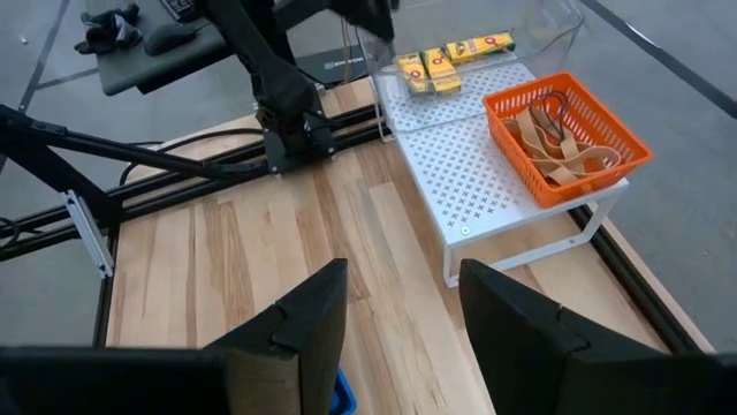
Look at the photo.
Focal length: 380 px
Relative to the gripper's current aim, how far over and up or down is the blue basket at [343, 395]? Measure in centimetres. Answer: left: 4 cm, down: 32 cm
Which way should I jog the tool to line it up with the orange basket at [597, 128], left or right? Answer: right
